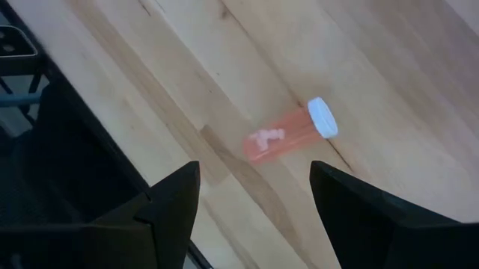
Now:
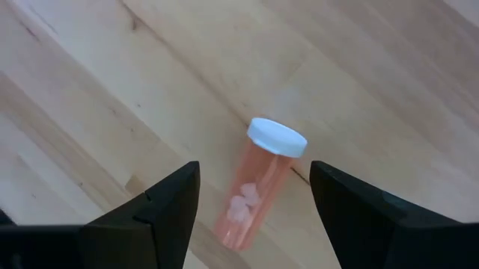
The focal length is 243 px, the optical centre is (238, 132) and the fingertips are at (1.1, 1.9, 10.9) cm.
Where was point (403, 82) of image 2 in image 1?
[424, 86]
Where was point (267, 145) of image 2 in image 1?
[313, 119]
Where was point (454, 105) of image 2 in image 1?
[459, 108]
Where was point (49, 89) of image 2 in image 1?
[153, 51]
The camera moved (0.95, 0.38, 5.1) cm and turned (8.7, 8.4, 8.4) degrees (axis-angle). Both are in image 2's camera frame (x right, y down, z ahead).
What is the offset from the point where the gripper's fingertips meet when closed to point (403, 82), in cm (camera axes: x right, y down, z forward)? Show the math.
Match in image 1: (424, 86)
Lens distortion: small
With the camera's turn undone = (424, 86) rotated by (-8.7, -8.4, -8.4) degrees = (365, 105)
Shift in x = 365 − 403 = -38 px
Pixels from centre = 365 − 238 = 127 px
Depth = (focal length × move right − pixels from centre × move ahead) ÷ shift = (243 × 0.95 − 127 × 5.1) ÷ (-38) = (230.85 − 647.7) ÷ (-38) = -416.85 ÷ (-38) = 11.0 cm
Right of the camera = (x − centre x) × depth ÷ focal length = (403 − 238) × 11.0 ÷ 243 = 7.5 cm
Down from the camera = (y − centre y) × depth ÷ focal length = (82 − 132) × 11.0 ÷ 243 = -2.3 cm
Offset = (right, down, depth) − fingertips = (7.5, -2.3, 11.0) − (1.1, 1.9, 10.9) = (6.4, -4.2, 0.1) cm
Is that point where the fingertips would close? no
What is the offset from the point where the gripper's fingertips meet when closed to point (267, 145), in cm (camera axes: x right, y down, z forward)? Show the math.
Match in image 1: (313, 119)
Lens distortion: small
With the camera's turn undone = (313, 119) rotated by (-8.7, -8.4, -8.4) degrees = (276, 148)
Shift in x = 276 − 267 = 9 px, too small to triangulate
Depth by eye ≈ 11.3 cm
Right of the camera = (x − centre x) × depth ÷ focal length = (267 − 238) × 11.3 ÷ 243 = 1.3 cm
Down from the camera = (y − centre y) × depth ÷ focal length = (145 − 132) × 11.3 ÷ 243 = 0.6 cm
Offset = (right, down, depth) − fingertips = (1.3, 0.6, 11.3) − (1.1, 1.9, 10.9) = (0.2, -1.3, 0.4) cm
Is that point where the fingertips would close? maybe
